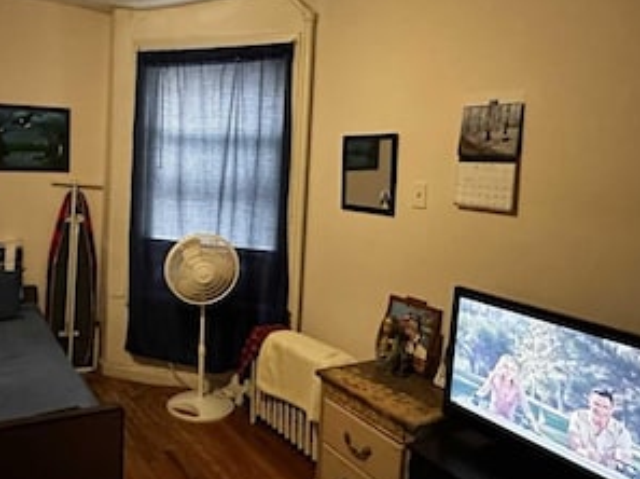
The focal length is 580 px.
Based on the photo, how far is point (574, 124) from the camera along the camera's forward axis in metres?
2.04

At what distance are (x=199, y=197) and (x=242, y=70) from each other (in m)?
0.80

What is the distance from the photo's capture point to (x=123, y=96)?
11.7 ft

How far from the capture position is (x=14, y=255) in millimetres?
3438

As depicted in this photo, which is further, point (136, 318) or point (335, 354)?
point (136, 318)

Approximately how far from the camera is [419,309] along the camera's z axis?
258 centimetres

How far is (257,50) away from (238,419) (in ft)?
6.90

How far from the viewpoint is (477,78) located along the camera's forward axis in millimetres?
2316

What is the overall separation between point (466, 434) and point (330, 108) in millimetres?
1661

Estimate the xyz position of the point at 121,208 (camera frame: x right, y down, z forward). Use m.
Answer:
(-1.32, -0.21, 3.64)

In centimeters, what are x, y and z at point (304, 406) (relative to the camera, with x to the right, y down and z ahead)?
(-10, 79, 286)

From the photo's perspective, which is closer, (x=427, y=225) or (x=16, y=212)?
(x=427, y=225)

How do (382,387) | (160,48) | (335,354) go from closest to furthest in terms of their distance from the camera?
(382,387)
(335,354)
(160,48)

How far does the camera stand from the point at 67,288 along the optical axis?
11.8 feet

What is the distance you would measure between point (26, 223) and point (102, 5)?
4.99 ft

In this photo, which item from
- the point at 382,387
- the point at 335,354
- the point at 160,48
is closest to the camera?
the point at 382,387

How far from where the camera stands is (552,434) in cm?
192

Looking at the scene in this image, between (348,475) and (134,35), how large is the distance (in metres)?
2.81

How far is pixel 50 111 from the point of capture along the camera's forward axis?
3.54 m

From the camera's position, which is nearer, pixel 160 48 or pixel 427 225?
pixel 427 225

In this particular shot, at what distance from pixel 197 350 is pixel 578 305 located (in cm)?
223

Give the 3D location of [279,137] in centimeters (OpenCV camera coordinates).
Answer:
(-26, -59, 326)

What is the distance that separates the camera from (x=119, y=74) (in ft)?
11.6
